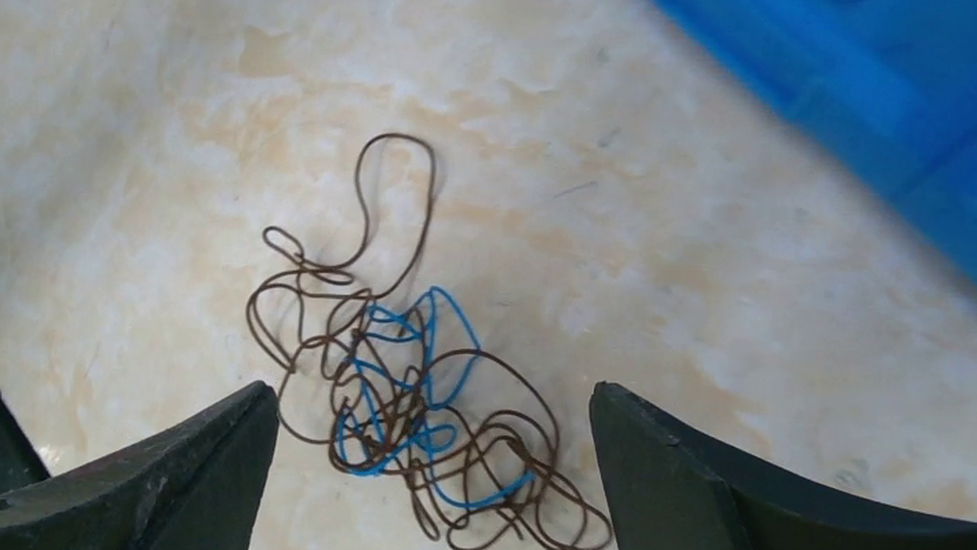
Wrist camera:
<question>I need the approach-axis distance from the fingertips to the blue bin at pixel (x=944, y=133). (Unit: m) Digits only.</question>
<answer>0.055</answer>
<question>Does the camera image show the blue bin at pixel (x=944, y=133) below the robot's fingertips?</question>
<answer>no</answer>
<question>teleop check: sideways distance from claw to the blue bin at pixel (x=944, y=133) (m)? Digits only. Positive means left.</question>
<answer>-0.134</answer>
